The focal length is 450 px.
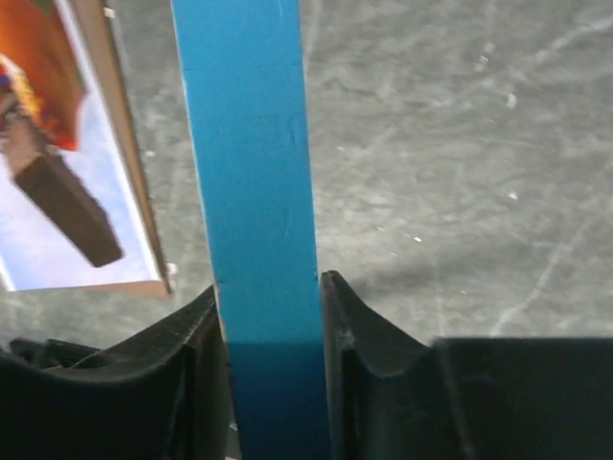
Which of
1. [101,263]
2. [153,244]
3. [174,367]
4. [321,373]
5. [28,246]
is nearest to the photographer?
[174,367]

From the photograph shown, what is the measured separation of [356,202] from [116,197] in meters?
0.267

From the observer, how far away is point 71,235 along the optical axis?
1.756 ft

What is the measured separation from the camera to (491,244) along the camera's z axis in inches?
13.71

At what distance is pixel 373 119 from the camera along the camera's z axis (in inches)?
13.83

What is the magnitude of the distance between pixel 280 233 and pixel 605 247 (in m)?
0.313

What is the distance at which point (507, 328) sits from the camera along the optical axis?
0.366m

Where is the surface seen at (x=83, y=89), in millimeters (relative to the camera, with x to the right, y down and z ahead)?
(-226, -143, 450)

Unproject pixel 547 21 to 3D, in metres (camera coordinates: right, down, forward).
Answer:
(0.154, -0.133, 0.286)

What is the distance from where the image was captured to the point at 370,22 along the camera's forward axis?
0.328m

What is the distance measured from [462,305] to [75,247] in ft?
1.447

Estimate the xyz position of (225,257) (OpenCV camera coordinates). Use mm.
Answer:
(-16, 5, 92)

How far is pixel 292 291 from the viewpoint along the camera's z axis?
9.4 centimetres

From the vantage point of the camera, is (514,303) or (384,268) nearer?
(514,303)

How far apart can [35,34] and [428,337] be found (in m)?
0.486

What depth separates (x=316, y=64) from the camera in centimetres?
35.4

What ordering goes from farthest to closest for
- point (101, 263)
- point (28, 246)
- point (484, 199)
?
1. point (28, 246)
2. point (101, 263)
3. point (484, 199)

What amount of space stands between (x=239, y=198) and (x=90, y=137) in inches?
17.56

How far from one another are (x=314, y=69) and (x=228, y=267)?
29.7 cm

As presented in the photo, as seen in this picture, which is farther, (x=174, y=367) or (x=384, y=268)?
(x=384, y=268)

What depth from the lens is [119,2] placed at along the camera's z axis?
40.5 centimetres

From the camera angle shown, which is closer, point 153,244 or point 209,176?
point 209,176

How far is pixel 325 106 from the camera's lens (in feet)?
1.191
